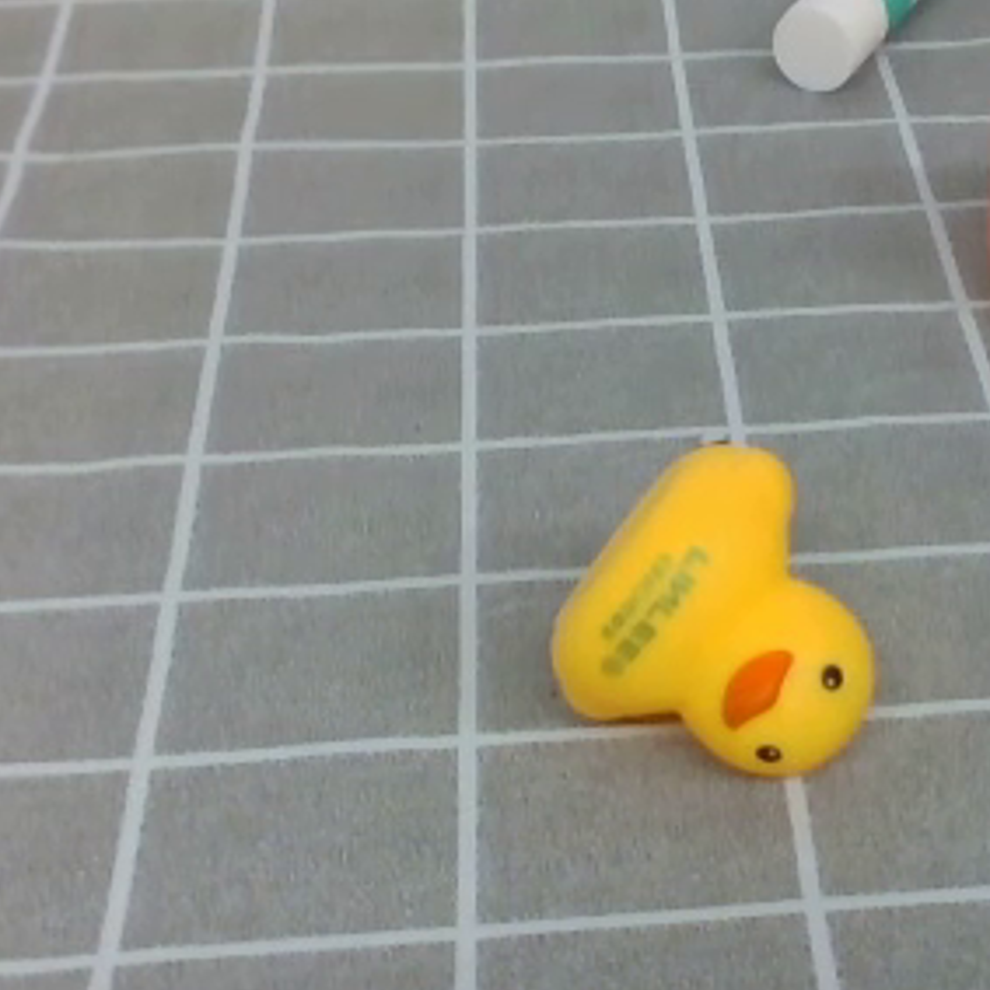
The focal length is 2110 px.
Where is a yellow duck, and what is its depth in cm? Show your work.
Pixel: (687, 620)
Endpoints: (598, 557), (869, 651)
Apparent size = √((869 - 598)² + (651 - 557)²) = 287 px
Real size ≈ 4.3 cm
Distance from the camera = focal length × real size / apparent size = 2110 × 4.3 / 287 = 31.6 cm
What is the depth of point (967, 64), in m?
0.508
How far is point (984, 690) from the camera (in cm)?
33.7
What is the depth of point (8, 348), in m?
0.413
